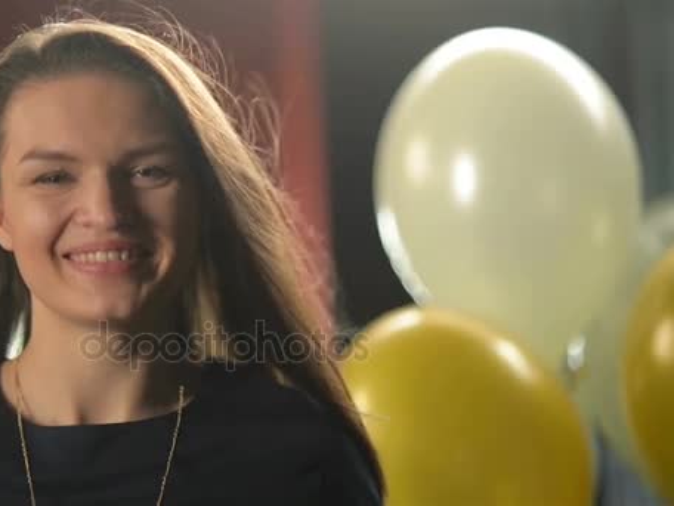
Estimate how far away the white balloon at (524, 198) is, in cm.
254.2
